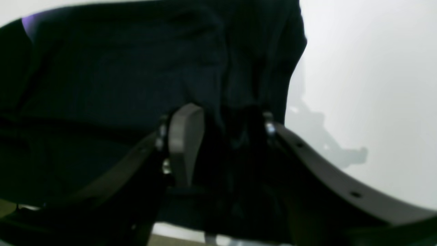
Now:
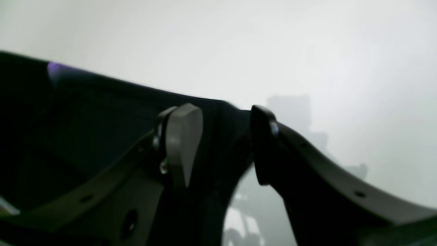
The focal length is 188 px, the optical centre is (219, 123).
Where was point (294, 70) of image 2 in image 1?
out of view
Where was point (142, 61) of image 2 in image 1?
out of view
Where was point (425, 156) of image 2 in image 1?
[386, 26]
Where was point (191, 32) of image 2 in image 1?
out of view
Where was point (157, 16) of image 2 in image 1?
out of view
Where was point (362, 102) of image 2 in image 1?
out of view
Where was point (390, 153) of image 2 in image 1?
[349, 29]
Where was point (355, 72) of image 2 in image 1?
out of view
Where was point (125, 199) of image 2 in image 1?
on the gripper
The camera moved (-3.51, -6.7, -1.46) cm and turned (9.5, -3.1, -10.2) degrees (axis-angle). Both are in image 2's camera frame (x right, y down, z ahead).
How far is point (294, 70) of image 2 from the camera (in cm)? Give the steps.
Same point in image 1: out of view, so can't triangulate
Depth by eye ≈ 22.0 cm
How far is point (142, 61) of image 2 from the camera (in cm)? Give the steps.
Same point in image 1: out of view, so can't triangulate
Depth by eye ≈ 24.1 cm
